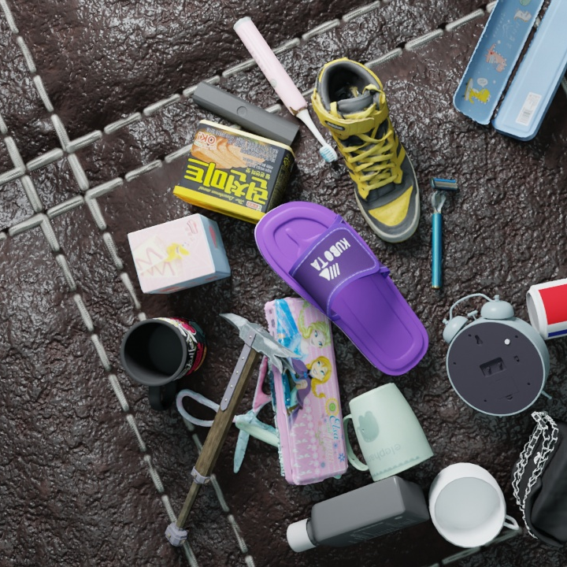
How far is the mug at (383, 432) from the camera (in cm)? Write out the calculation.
Edges: (362, 393), (398, 473)
Real size across the view ≈ 11.1 cm
Size in the image = √((398 − 362)² + (473 − 393)²) = 88 px
Focal length ≈ 720 px
Depth = focal length × real size / size in the image = 720 × 11.1 / 88 = 90.8 cm
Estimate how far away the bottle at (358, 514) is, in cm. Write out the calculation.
Edges: (286, 539), (423, 494)
Real size across the view ≈ 18.0 cm
Size in the image = √((423 − 286)² + (539 − 494)²) = 144 px
Depth = focal length × real size / size in the image = 720 × 18.0 / 144 = 90.0 cm
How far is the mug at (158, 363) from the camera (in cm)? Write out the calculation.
Edges: (163, 317), (163, 409)
Real size across the view ≈ 11.7 cm
Size in the image = 409 − 317 = 92 px
Depth = focal length × real size / size in the image = 720 × 11.7 / 92 = 91.6 cm
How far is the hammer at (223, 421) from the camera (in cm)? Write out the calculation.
Edges: (236, 314), (176, 546)
Real size across the view ≈ 30.6 cm
Size in the image = √((236 − 176)² + (546 − 314)²) = 240 px
Depth = focal length × real size / size in the image = 720 × 30.6 / 240 = 91.8 cm
